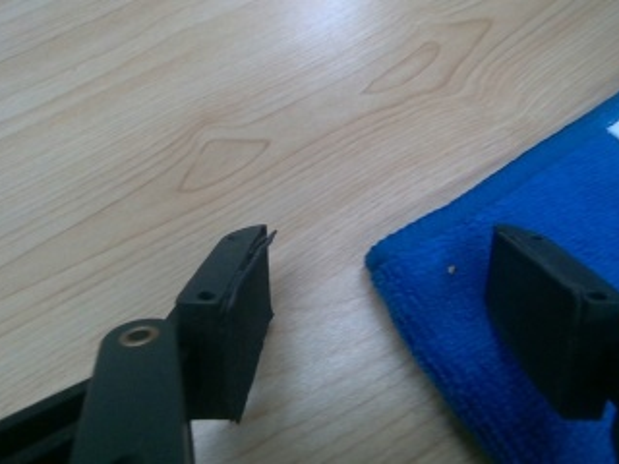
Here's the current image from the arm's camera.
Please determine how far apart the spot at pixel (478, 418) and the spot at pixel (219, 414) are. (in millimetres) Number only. 50
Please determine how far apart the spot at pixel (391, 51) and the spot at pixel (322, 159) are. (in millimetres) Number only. 54
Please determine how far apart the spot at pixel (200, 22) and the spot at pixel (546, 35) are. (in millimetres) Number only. 131
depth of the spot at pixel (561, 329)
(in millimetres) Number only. 67
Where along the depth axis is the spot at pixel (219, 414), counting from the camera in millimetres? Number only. 69
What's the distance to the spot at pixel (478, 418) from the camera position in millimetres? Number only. 81
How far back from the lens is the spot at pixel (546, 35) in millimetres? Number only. 150
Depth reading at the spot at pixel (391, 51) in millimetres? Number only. 151
